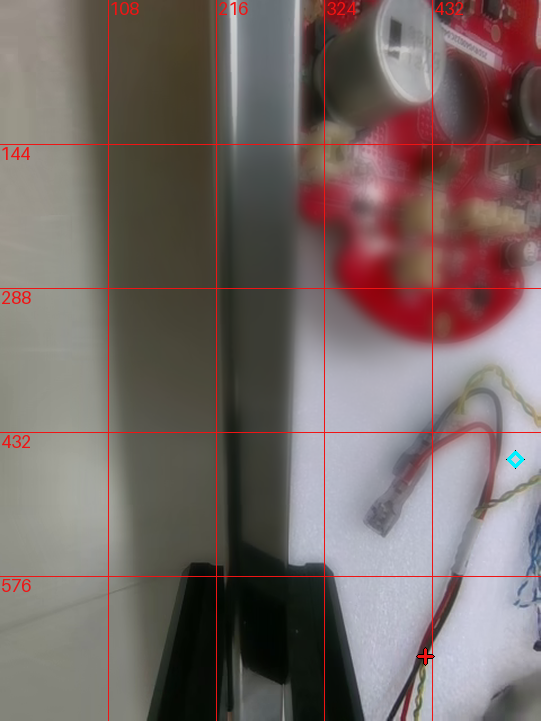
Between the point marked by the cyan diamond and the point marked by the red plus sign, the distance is 12 centimetres.
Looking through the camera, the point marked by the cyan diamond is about 25 centimetres away.
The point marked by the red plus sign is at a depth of 25 centimetres.
